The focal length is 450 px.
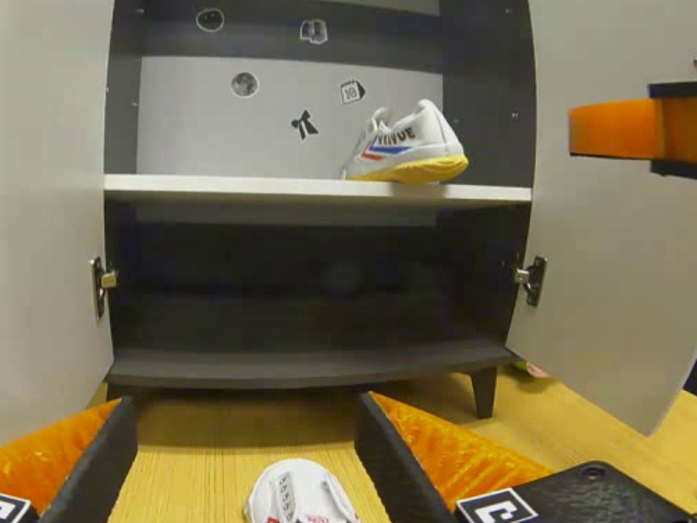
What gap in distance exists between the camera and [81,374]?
29.3cm

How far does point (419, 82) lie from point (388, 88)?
5.5 cm

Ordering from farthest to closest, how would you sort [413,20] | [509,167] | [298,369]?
[413,20]
[509,167]
[298,369]

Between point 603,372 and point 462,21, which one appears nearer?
point 603,372

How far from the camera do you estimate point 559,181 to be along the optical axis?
41.8 centimetres

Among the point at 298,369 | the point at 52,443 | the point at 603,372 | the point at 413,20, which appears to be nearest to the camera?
the point at 52,443

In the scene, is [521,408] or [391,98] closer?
[521,408]

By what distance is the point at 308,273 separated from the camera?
2.175ft

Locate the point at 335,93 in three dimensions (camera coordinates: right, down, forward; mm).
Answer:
(-12, -287, 633)

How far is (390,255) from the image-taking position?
68.7 centimetres

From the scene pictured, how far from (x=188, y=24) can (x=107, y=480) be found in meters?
0.664

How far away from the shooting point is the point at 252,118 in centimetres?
61.5

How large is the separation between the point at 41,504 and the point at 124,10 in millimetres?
524

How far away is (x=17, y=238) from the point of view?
7.62 inches

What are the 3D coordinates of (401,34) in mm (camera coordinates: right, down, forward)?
(101, -405, 624)

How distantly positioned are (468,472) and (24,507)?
11.0cm

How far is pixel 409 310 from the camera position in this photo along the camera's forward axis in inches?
23.58

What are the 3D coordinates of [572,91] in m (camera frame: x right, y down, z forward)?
(0.237, -0.182, 0.381)

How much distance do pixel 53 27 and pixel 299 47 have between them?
1.503ft

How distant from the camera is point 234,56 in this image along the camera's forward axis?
22.67 inches

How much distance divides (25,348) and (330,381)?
28.4 centimetres

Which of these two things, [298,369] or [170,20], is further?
[170,20]

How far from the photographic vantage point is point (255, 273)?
0.643 m
